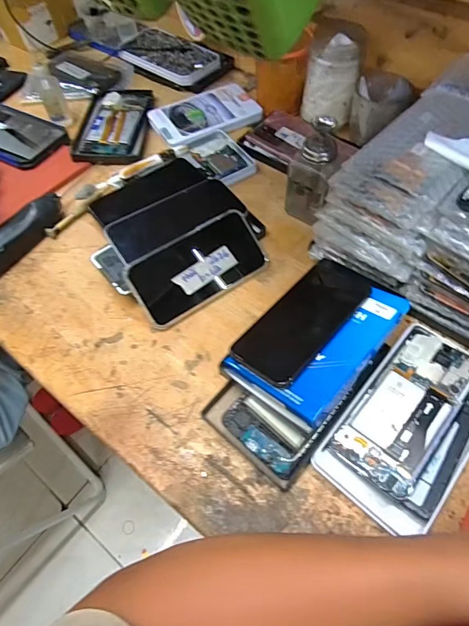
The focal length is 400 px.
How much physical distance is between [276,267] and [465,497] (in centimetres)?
28.3

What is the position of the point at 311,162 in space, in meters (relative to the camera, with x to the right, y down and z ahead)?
(0.086, -0.169, 0.448)

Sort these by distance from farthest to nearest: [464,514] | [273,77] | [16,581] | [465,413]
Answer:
[16,581], [273,77], [465,413], [464,514]

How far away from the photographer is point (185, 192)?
1.613 ft

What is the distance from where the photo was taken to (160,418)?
38.4cm

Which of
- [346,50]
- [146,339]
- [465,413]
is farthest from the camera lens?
[346,50]

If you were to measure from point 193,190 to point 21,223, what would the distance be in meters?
0.207

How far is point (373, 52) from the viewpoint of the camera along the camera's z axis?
524mm

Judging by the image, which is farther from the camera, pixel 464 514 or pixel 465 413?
pixel 465 413

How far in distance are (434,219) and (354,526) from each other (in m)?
0.271

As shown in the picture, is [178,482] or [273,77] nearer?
[178,482]

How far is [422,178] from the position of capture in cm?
35.9

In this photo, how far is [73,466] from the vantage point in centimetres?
100.4

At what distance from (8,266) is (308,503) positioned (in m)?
0.413

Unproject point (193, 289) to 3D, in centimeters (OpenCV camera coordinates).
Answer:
(-4.5, -2.6, 44.0)

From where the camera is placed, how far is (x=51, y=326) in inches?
17.30

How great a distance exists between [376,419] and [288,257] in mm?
208

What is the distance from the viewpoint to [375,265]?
0.396m

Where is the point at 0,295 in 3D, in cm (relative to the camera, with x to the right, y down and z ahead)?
(-26.8, -2.0, 46.3)

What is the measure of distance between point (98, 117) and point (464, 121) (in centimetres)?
48.6

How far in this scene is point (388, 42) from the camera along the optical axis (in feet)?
1.662

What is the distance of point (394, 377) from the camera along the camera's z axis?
1.259ft

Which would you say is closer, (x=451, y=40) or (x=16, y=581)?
(x=451, y=40)
